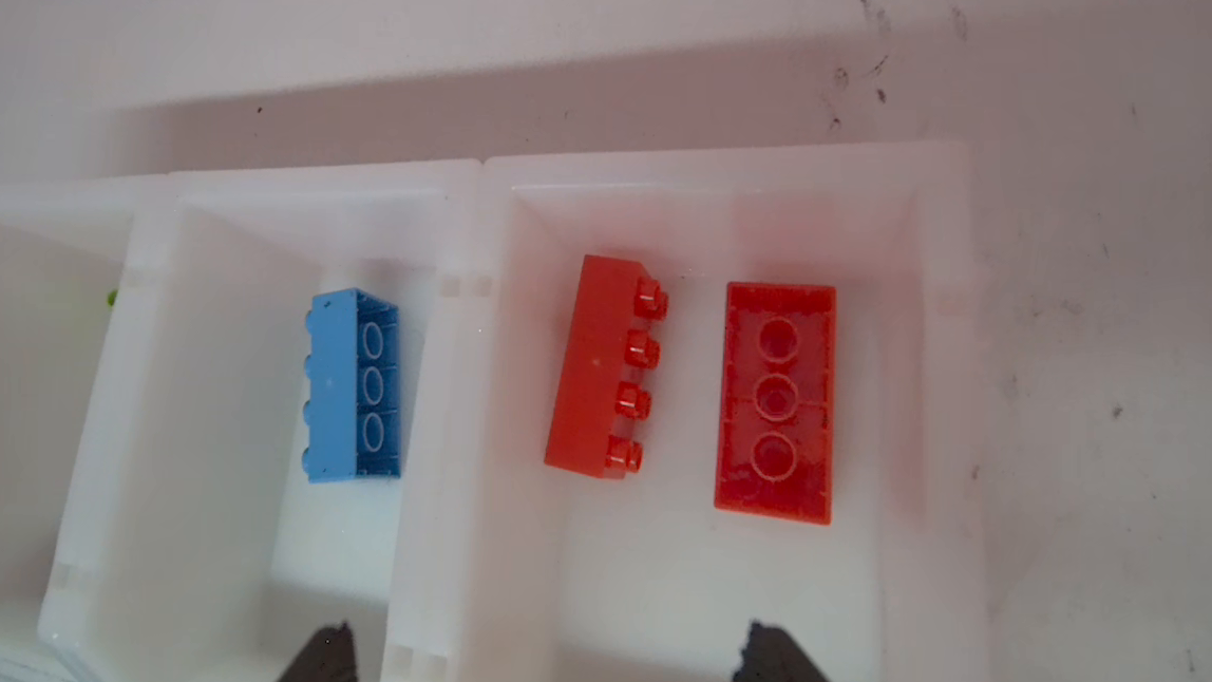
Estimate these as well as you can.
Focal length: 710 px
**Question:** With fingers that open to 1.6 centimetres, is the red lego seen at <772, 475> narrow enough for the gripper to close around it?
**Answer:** No.

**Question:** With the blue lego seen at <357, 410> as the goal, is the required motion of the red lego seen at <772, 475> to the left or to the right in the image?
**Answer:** Left.

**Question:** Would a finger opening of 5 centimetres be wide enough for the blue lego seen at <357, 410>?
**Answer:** Yes.

